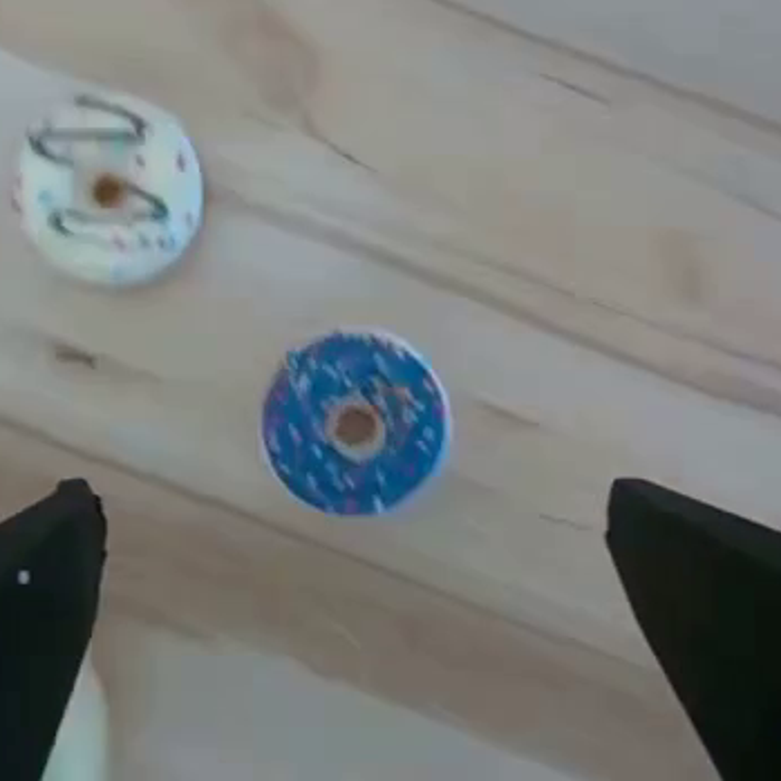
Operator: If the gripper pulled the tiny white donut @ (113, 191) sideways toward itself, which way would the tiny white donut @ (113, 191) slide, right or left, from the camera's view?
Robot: right
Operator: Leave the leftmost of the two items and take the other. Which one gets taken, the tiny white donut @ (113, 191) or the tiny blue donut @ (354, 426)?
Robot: the tiny blue donut
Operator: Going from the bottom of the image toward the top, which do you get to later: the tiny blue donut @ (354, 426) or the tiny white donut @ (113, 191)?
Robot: the tiny white donut
